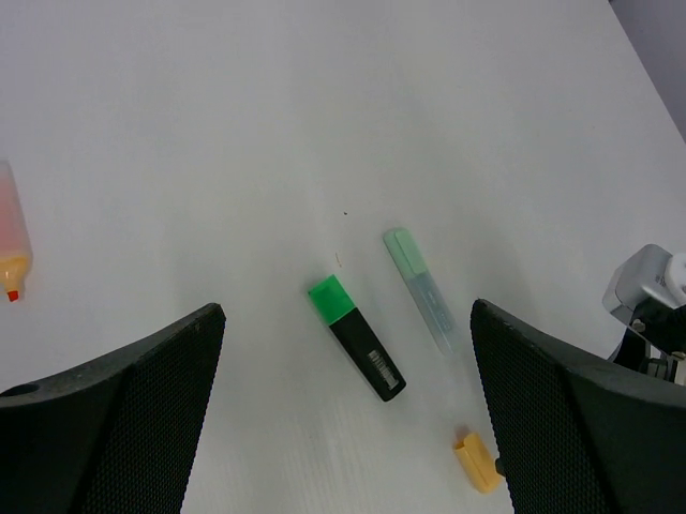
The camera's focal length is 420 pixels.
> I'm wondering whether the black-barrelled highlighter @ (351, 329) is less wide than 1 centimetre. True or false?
false
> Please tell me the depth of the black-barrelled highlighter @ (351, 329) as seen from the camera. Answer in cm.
32.2
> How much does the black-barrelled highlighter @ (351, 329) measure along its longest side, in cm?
10.4
